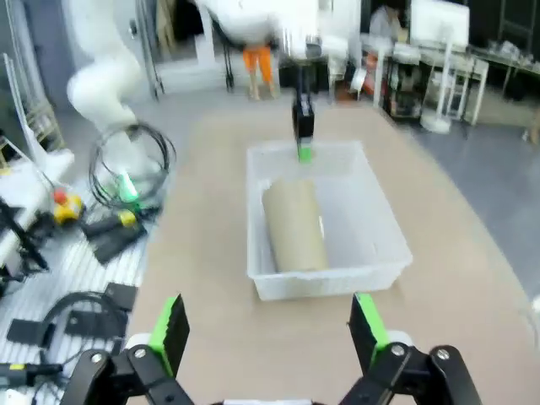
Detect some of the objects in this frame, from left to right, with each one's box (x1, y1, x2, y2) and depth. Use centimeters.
- white desk: [0, 149, 74, 264], 84.5 cm
- white plastic bin: [246, 142, 413, 300], 48.2 cm
- brown paper roll: [262, 179, 329, 273], 43.5 cm
- white desk: [360, 34, 489, 125], 246.2 cm
- white computer monitor: [410, 0, 470, 49], 214.4 cm

